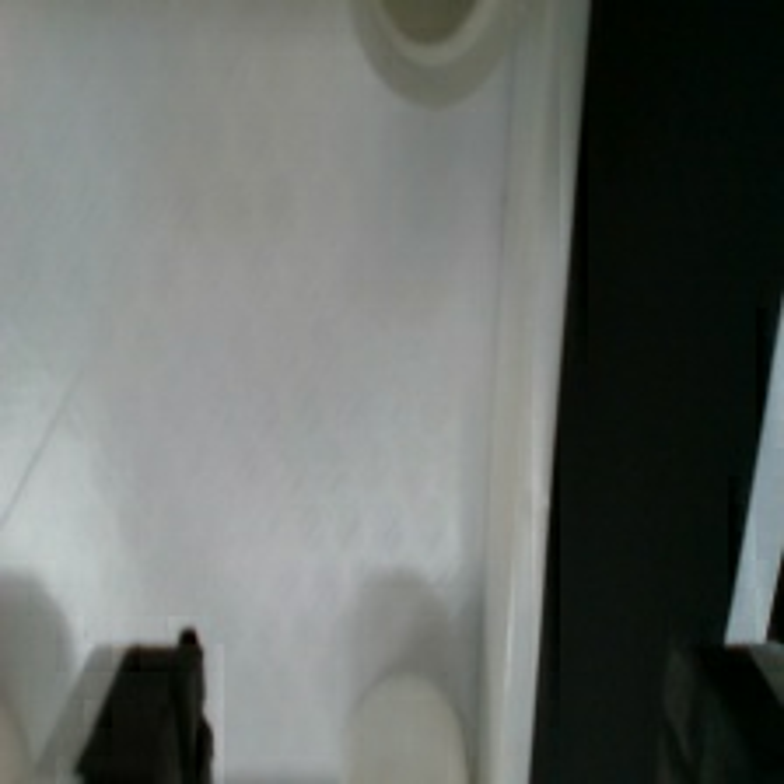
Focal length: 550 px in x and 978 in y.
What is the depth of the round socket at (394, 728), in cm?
14.1
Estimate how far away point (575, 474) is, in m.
0.14
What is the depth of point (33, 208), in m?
0.12
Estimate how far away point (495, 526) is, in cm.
13.7
